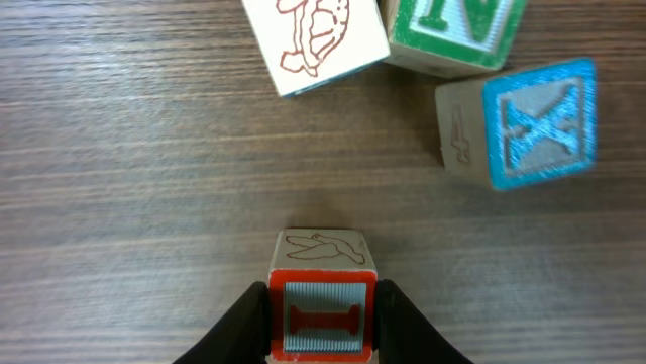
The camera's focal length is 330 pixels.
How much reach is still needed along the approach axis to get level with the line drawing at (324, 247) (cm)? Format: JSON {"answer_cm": 1.4}
